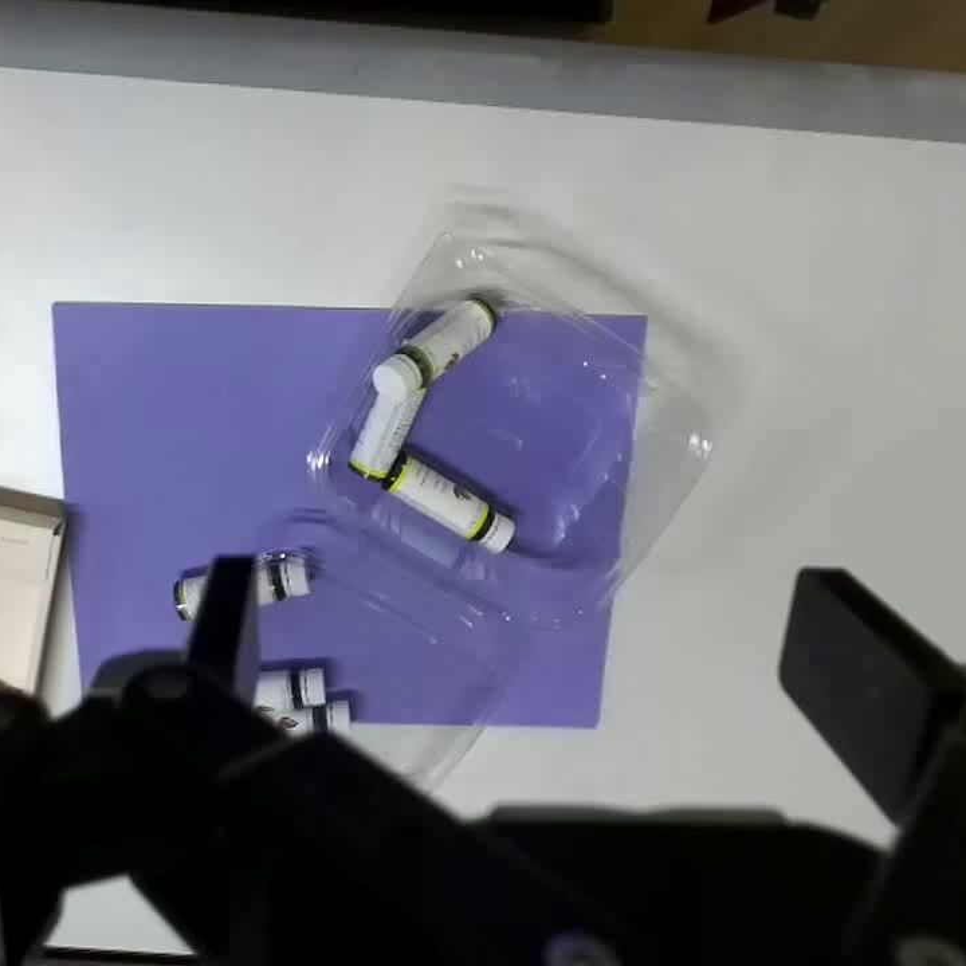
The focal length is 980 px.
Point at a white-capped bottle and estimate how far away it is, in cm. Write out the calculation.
Position in the image: (417, 485)
Edges: (392, 470), (511, 541)
Apparent size = √((511 - 392)² + (541 - 470)²) = 139 px
True size ≈ 8.0 cm
Depth = focal length · true size / apparent size = 980 · 8.0 / 139 = 56.4 cm
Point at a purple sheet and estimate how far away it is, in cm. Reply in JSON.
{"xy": [196, 384], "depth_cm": 55.5}
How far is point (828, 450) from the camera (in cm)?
57.2
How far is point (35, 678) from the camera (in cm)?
60.3
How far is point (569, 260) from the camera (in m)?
0.536
